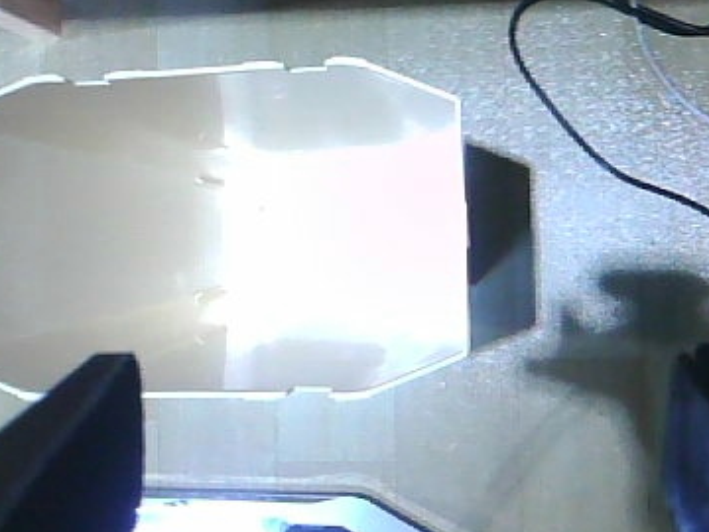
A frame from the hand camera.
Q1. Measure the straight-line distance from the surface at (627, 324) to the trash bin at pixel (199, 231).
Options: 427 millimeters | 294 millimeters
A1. 427 millimeters

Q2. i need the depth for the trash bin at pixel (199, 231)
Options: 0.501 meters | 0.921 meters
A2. 0.921 meters

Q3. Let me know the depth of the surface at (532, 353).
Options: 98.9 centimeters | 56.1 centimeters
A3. 98.9 centimeters

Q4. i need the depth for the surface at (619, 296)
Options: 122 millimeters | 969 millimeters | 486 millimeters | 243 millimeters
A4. 969 millimeters

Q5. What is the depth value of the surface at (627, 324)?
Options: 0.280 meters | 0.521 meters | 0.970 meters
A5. 0.970 meters

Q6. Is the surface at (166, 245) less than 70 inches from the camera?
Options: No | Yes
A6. Yes

